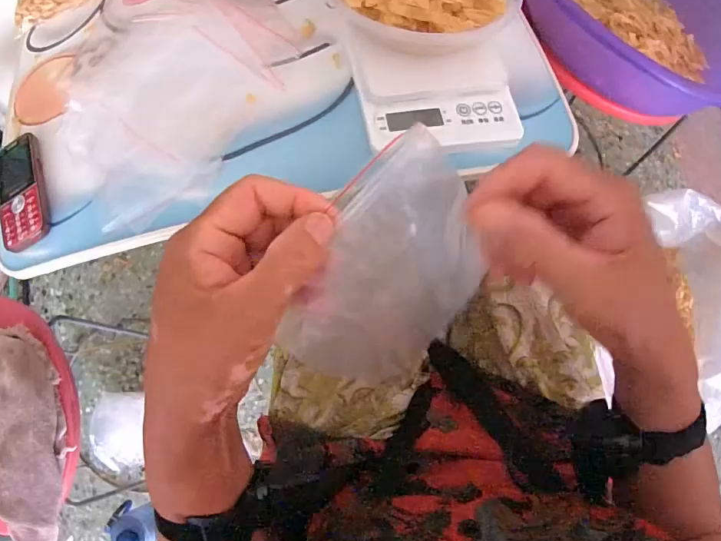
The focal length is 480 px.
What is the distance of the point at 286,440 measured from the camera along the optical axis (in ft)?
1.191

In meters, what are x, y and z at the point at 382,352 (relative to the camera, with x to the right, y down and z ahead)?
(0.019, 0.067, 0.384)

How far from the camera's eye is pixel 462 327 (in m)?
0.477

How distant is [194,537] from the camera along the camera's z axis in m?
0.229

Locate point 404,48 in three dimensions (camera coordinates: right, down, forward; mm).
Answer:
(40, -185, 364)

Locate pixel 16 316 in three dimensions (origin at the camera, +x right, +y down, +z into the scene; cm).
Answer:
(-41.6, 5.0, 46.4)

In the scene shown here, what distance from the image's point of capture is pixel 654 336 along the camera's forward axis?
0.655 feet

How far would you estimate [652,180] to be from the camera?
100.6cm

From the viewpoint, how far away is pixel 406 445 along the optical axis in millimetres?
359

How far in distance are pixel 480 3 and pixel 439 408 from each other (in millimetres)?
351

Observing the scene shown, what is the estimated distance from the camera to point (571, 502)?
241mm

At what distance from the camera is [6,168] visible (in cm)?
38.2

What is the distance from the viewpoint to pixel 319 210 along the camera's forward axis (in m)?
0.224
